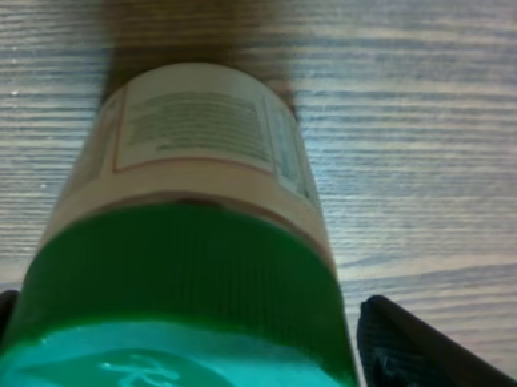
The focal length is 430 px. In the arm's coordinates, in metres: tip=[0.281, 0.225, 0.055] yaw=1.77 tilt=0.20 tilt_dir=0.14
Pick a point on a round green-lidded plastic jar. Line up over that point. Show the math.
Round green-lidded plastic jar: at (179, 306)
Where the gripper would land: (206, 154)
Offset right in the picture ≈ -0.003 m
Offset up in the picture ≈ 0.031 m (measured parallel to the ground, though from here the point appears below the landing spot)
Picture right, in the arm's axes = (cos(yaw), sin(yaw)) = (cos(1.77), sin(1.77)) = (-0.198, 0.980)
Picture up, in the arm's axes = (-sin(yaw), cos(yaw)) = (-0.980, -0.198)
Move = offset right · picture right + offset up · picture up = -0.003 · (-0.198, 0.980) + 0.031 · (-0.980, -0.198) = (-0.030, -0.009) m
Goal = tip + move = (0.281, 0.225) + (-0.030, -0.009) = (0.251, 0.216) m
Length of the move = √((-0.030)² + (-0.009)²) = 0.031 m
Lined up to begin with (within 0.02 m)? 0.031 ≥ 0.02, so no
